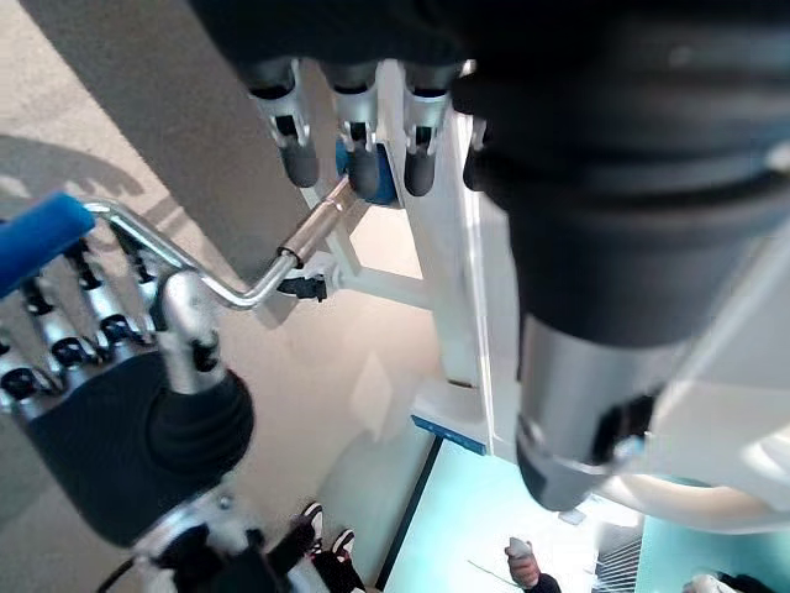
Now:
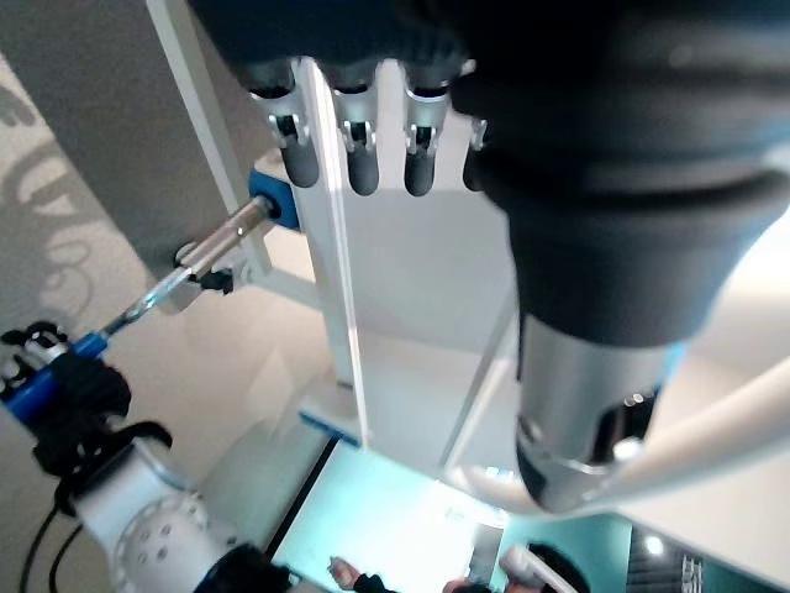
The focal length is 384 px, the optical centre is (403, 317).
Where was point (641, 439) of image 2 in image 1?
on the gripper
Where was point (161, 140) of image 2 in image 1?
[242, 156]
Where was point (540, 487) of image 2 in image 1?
on the gripper
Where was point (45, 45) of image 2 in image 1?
[124, 76]
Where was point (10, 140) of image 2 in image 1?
[109, 175]
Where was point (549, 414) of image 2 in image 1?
on the gripper
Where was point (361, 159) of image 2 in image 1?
on the gripper
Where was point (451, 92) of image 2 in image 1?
on the gripper
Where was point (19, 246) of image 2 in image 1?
[132, 278]
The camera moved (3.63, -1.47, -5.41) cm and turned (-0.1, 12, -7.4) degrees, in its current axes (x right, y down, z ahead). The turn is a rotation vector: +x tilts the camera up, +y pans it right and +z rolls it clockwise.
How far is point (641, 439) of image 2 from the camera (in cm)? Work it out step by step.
In image 1: it moves with the camera, so can't triangulate
Estimated depth: about 9.2 cm
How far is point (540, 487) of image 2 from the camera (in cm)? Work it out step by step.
In image 1: it moves with the camera, so can't triangulate
Estimated depth: about 11.7 cm
